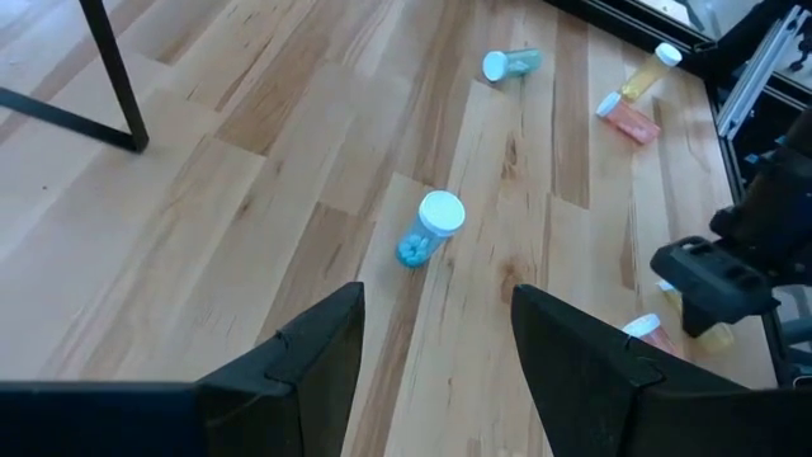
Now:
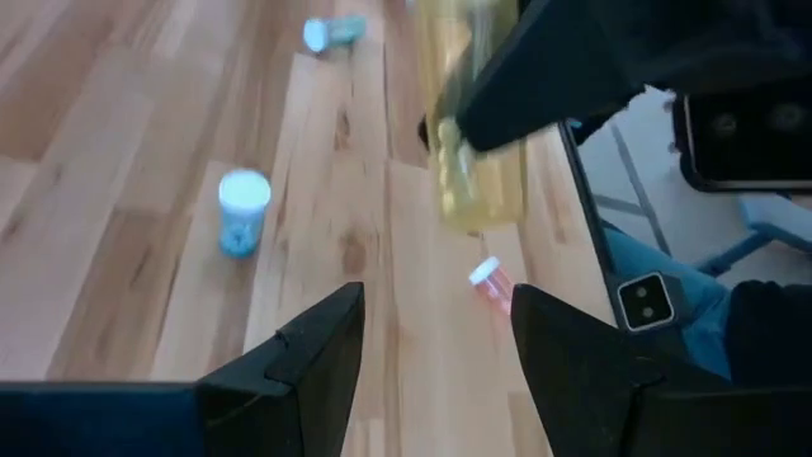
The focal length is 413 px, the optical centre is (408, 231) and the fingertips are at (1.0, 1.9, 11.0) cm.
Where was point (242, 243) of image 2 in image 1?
[417, 254]
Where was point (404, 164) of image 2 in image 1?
[564, 200]
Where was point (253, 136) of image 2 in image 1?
[431, 155]
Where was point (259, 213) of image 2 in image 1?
[448, 231]
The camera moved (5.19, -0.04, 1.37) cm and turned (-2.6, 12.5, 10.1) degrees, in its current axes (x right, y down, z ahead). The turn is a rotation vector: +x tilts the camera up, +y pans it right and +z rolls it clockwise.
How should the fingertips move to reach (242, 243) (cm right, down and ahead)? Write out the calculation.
Same point in image 1: (417, 254)
Lens distortion: small
Without the rotation = (417, 254) rotated by (2.6, -12.5, -10.1) degrees = (329, 242)
Parallax in x = 329 − 242 = 87 px
Pixels from centre = 329 − 408 = -79 px
Depth = (focal length × move right − pixels from centre × move ahead) ÷ parallax = (413 × 5.19 − (-79) × 1.37) ÷ 87 = (2143.47 − (-108.23)) ÷ 87 = 2251.7 ÷ 87 = 25.9 cm
Right of the camera = (x − centre x) × depth ÷ focal length = (242 − 408) × 25.9 ÷ 413 = -10.4 cm
Down from the camera = (y − centre y) × depth ÷ focal length = (243 − 231) × 25.9 ÷ 413 = 0.8 cm
Offset = (right, down, depth) − fingertips = (-10.4, 0.8, 25.9) − (1.0, 1.9, 11.0) = (-11.4, -1.1, 14.9) cm
Would closing now pinch that exact spot? no
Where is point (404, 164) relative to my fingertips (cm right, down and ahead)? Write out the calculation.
Same point in image 1: (564, 200)
Lens distortion: small
Without the rotation = (564, 200) rotated by (2.6, -12.5, -10.1) degrees = (460, 165)
Parallax in x = 460 − 404 = 56 px
Pixels from centre = 460 − 408 = 52 px
Depth = (focal length × move right − pixels from centre × move ahead) ÷ parallax = (413 × 5.19 − 52 × 1.37) ÷ 56 = (2143.47 − 71.24) ÷ 56 = 2072.23 ÷ 56 = 37.0 cm
Right of the camera = (x − centre x) × depth ÷ focal length = (404 − 408) × 37.0 ÷ 413 = -0.4 cm
Down from the camera = (y − centre y) × depth ÷ focal length = (164 − 231) × 37.0 ÷ 413 = -6.0 cm
Offset = (right, down, depth) − fingertips = (-0.4, -6.0, 37.0) − (1.0, 1.9, 11.0) = (-1.4, -7.9, 26.0) cm
Would closing now pinch that exact spot? no
